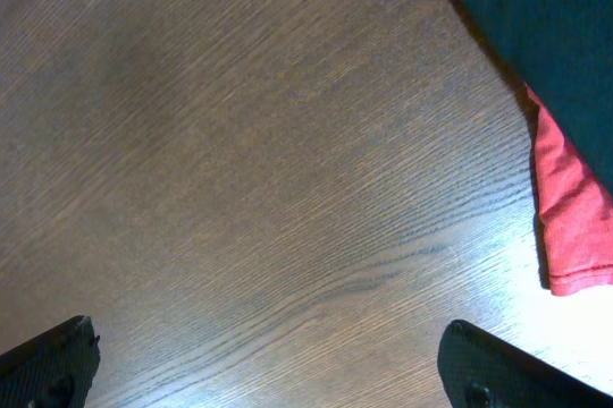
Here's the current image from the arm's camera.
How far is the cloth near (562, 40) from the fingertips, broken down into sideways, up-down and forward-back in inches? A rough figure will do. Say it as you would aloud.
six inches right, then three inches up, then six inches forward
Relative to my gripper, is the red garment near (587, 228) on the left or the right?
right
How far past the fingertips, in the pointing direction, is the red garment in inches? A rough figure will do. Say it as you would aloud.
five inches
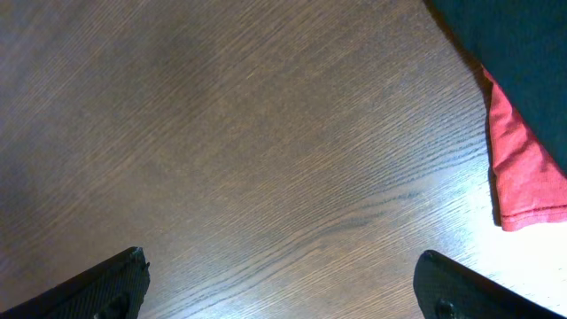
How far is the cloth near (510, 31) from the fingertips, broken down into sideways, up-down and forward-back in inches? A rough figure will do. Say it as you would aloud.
six inches right, then three inches up, then six inches forward
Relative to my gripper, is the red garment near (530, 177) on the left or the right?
right
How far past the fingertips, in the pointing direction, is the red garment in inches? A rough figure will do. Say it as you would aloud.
five inches
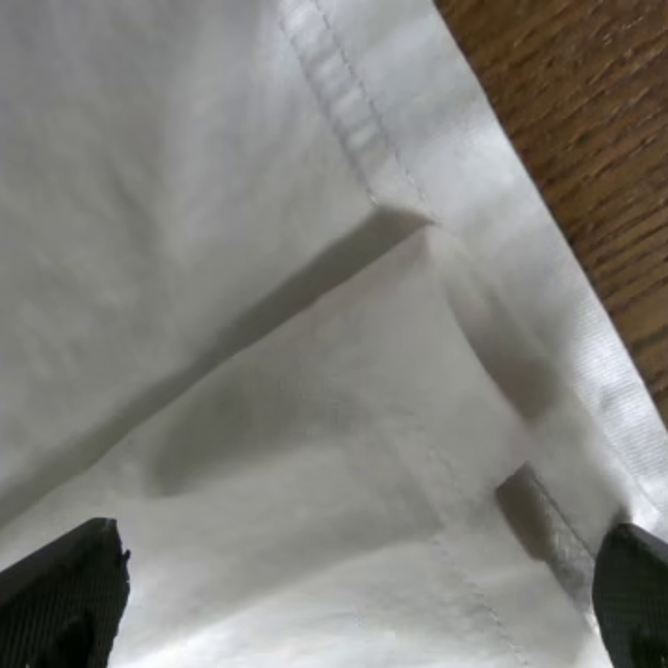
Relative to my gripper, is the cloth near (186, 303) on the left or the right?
left
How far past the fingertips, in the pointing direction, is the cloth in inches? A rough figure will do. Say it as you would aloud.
one inch
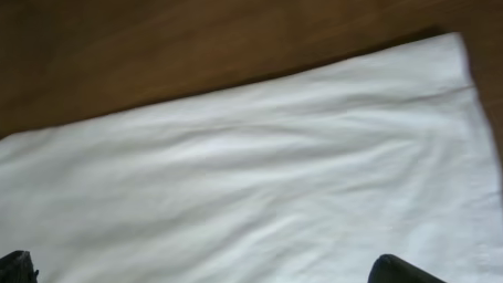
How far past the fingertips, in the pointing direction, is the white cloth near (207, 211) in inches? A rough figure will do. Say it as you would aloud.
seven inches
